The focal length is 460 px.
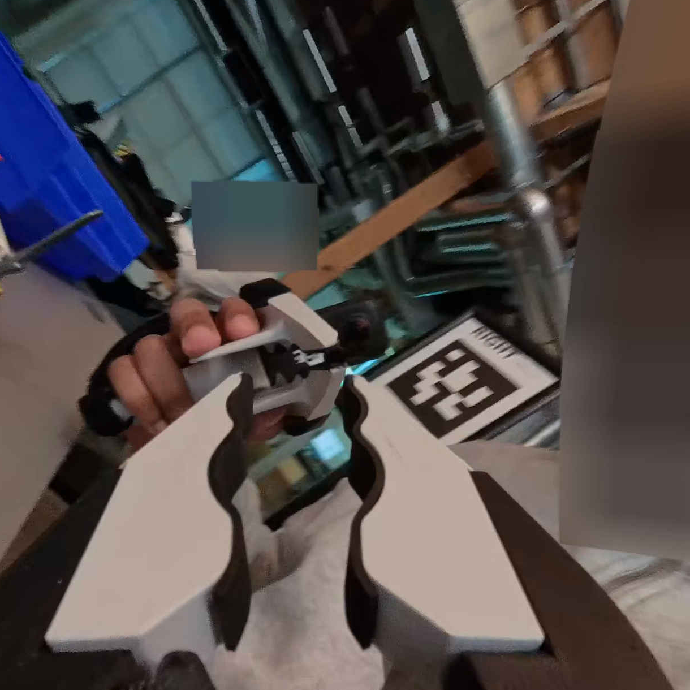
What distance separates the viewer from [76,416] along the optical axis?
296 millimetres

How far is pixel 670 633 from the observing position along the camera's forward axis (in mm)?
199

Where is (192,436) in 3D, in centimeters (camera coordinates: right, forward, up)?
(-3.5, 9.8, -2.1)

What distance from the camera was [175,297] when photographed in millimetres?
1906

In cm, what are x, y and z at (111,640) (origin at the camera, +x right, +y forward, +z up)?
(-3.2, 5.4, -4.1)

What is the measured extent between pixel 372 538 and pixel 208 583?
0.092 feet

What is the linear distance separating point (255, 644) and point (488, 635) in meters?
0.21

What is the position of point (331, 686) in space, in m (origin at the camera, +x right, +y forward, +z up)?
(-0.006, 0.188, -0.160)

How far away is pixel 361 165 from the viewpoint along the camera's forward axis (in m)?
4.82

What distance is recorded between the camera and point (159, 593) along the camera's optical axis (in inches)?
2.40

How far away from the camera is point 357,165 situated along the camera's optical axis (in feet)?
15.99

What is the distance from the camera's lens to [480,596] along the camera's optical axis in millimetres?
65

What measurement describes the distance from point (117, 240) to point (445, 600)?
2.045 ft

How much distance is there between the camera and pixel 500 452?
34.4 centimetres

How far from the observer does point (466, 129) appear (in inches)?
125.89
